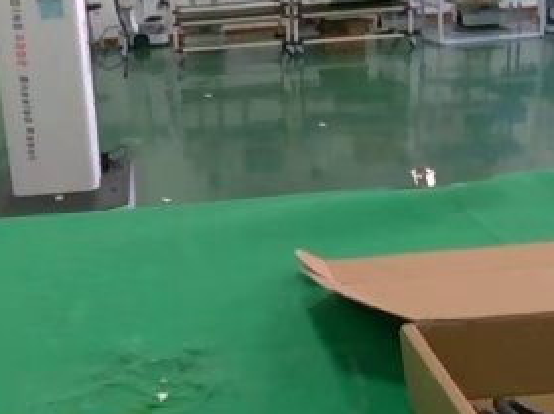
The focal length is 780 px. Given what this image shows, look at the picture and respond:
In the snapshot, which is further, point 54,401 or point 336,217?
point 336,217

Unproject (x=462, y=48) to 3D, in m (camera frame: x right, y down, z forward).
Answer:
(1.288, -1.128, 5.715)

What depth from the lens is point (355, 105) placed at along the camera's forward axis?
444.1 cm

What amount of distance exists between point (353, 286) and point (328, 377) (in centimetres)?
10.2

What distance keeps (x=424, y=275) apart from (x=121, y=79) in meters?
4.72

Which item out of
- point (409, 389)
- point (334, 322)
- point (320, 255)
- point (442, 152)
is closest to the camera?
point (409, 389)

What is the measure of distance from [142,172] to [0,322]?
285.0 cm

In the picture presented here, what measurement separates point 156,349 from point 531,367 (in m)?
0.27

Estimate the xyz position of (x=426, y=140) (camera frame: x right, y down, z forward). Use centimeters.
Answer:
(68.7, -31.3, 378.4)

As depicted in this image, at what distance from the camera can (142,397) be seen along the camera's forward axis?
0.54m

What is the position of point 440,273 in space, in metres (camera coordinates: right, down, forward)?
(0.137, 0.056, 0.696)

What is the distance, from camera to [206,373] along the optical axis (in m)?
0.57

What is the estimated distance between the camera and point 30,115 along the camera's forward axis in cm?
265.2

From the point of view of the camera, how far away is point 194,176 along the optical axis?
339.4cm

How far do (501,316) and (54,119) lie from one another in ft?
7.83

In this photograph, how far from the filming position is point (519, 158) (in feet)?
11.61

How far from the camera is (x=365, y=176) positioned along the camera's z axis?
3363 millimetres

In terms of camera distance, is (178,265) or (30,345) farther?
(178,265)

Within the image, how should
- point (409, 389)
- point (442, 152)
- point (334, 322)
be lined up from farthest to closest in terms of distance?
1. point (442, 152)
2. point (334, 322)
3. point (409, 389)

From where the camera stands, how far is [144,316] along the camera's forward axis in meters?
0.65

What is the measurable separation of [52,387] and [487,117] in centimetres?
383.6

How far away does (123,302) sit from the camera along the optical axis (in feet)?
2.22

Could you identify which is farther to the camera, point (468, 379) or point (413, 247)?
point (413, 247)
